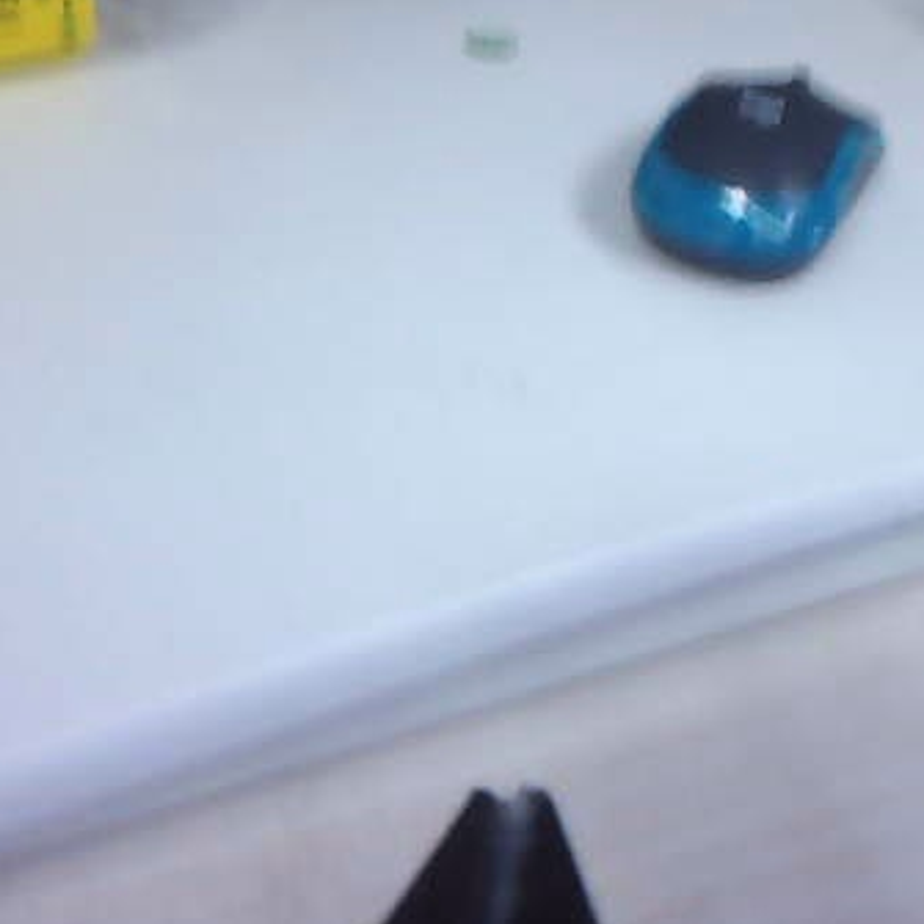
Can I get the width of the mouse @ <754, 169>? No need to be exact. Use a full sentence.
The real width of the mouse @ <754, 169> is roughly 5 centimeters.

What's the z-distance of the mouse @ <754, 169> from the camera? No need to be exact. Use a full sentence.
The mouse @ <754, 169> appears at a camera distance of 31 centimeters.

